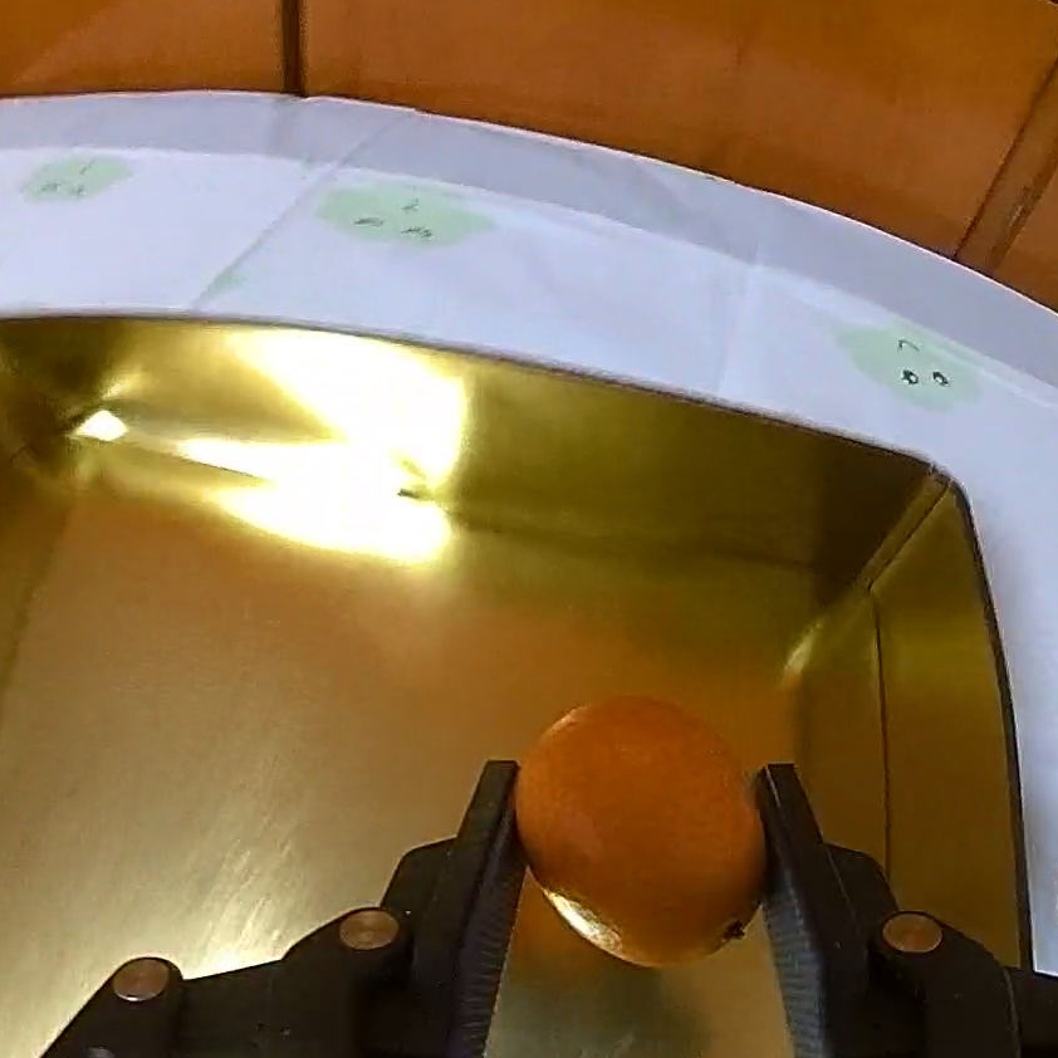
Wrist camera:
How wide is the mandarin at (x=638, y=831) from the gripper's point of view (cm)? Around 3.4 cm.
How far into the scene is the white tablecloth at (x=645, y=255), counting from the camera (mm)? Around 282 mm.
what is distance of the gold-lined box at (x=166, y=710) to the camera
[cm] Around 15.8 cm.
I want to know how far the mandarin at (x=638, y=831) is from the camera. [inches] Around 3.7 in.
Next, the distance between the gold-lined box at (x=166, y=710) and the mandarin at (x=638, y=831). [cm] Around 12.8 cm.
